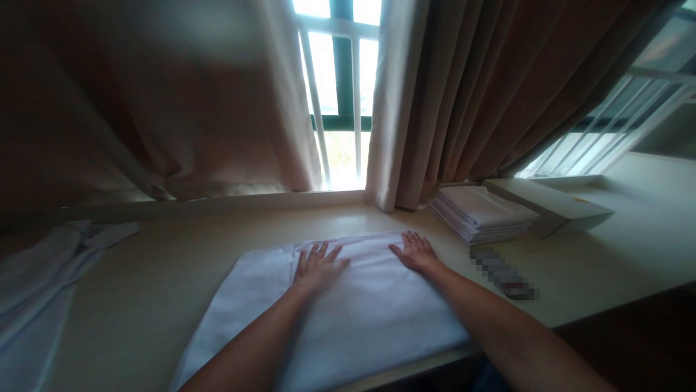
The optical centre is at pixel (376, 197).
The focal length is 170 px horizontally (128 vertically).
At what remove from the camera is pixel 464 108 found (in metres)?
0.538

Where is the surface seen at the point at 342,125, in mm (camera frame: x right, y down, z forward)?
(-127, -355, 637)

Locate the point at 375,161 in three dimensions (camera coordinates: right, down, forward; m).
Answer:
(-0.004, -0.168, 0.599)

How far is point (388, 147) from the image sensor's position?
21.27 inches

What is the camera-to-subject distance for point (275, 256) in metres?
0.464

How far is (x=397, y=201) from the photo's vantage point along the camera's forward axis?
64.6cm

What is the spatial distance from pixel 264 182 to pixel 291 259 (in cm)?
40.1

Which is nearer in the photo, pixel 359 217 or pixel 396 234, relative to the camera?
pixel 396 234

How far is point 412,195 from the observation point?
646 mm

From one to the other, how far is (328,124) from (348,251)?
595 millimetres

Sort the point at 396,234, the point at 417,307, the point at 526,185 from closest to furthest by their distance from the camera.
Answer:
the point at 417,307, the point at 396,234, the point at 526,185

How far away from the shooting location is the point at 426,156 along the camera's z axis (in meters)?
0.559

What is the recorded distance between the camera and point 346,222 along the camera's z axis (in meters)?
0.817

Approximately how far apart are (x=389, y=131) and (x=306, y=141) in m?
0.280

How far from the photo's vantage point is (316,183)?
702mm

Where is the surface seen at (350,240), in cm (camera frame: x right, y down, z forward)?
(-8.3, 17.8, 54.0)

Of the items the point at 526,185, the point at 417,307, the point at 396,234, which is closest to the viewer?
the point at 417,307

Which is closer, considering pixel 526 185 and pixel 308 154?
pixel 308 154

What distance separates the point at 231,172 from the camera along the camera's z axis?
0.599m

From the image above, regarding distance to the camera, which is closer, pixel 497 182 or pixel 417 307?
pixel 417 307

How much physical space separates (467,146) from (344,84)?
55.8cm

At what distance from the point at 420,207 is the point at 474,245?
0.268m

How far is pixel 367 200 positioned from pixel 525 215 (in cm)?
52.4
